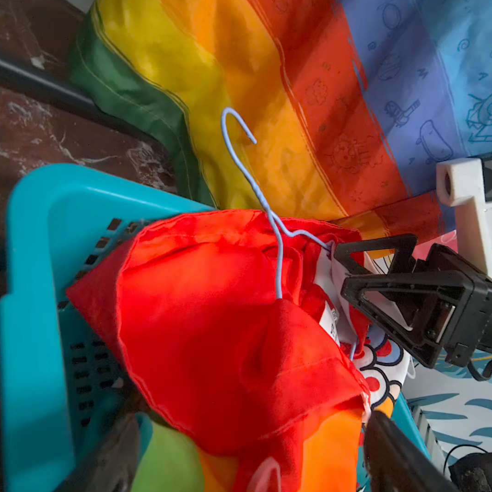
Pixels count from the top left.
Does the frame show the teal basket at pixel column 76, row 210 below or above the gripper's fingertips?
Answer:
above
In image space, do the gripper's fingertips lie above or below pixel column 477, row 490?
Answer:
above
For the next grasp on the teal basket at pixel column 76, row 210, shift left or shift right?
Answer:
left
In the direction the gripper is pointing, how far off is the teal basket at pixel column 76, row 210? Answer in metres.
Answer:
0.074
